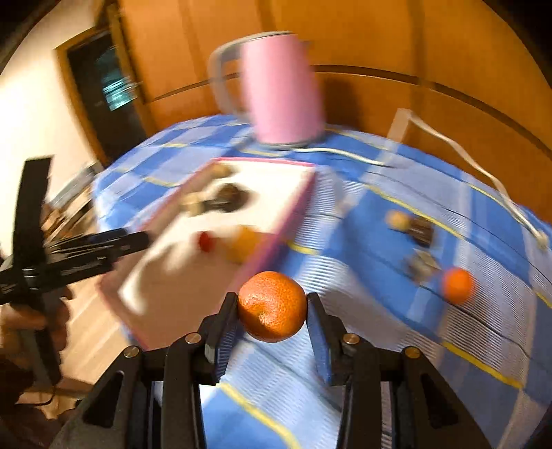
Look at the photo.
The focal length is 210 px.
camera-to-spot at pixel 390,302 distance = 178 millimeters
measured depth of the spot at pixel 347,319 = 156 millimeters
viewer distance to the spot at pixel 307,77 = 299 millimeters
